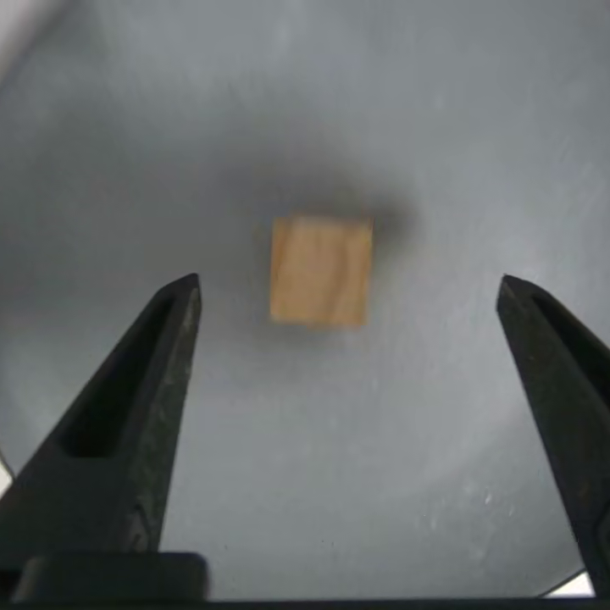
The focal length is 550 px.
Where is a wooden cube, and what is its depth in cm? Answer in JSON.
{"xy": [322, 271], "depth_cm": 15.9}
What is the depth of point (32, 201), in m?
0.18
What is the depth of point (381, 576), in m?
0.21
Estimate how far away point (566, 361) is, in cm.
9.6
